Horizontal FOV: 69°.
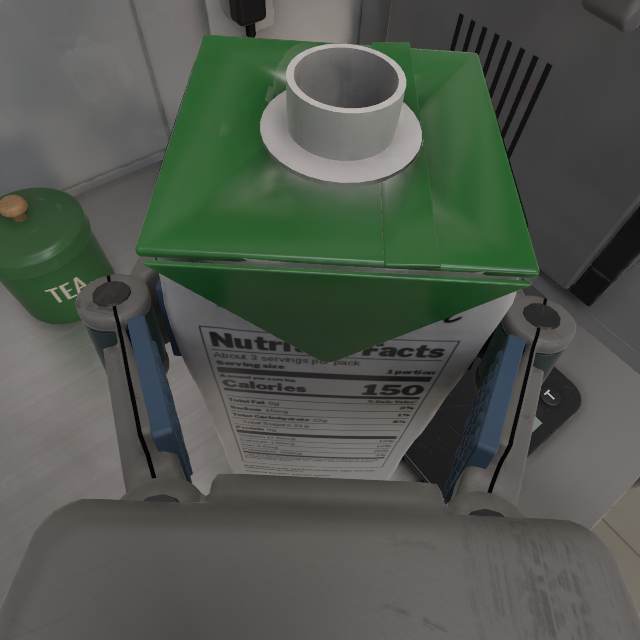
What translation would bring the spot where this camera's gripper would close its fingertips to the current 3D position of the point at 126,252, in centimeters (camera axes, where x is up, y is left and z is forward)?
(5.3, 21.5, 37.2)

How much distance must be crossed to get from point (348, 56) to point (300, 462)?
0.426 feet

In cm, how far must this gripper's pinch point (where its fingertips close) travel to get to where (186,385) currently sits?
32.6

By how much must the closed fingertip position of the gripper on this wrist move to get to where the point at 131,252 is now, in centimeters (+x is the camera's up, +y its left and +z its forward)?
(5.3, 20.9, 37.2)

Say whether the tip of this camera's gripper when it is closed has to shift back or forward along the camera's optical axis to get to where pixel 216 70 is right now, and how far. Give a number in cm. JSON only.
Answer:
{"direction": "back", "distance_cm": 3.5}

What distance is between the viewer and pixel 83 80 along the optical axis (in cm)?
47.1

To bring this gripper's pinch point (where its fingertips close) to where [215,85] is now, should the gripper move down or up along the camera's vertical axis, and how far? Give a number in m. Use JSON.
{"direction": "up", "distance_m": 0.028}

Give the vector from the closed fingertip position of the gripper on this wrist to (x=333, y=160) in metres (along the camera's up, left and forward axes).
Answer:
(0.008, 0.000, -0.051)

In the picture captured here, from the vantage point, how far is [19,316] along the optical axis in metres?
0.46

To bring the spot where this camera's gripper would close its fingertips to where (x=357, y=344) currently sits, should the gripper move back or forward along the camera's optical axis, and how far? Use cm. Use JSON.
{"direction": "back", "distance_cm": 4.3}

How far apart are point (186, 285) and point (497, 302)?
54 millimetres

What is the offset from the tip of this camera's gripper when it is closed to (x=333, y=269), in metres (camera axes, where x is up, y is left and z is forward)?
(-0.013, 0.000, -0.061)

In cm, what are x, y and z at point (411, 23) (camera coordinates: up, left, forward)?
(34.1, -10.5, 53.0)

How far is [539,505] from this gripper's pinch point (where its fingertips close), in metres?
0.35

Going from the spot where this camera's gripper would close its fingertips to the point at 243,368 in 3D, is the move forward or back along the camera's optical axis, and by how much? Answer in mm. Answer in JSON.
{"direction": "back", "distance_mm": 30}

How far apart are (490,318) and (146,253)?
0.06 m

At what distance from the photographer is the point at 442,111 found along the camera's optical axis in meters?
0.10

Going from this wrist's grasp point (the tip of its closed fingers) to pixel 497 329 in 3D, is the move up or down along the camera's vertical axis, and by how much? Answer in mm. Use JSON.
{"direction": "down", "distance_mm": 23}

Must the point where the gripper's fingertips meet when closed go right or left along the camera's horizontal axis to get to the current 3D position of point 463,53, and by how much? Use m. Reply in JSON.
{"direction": "right", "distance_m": 0.032}

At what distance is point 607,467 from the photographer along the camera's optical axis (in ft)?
1.30
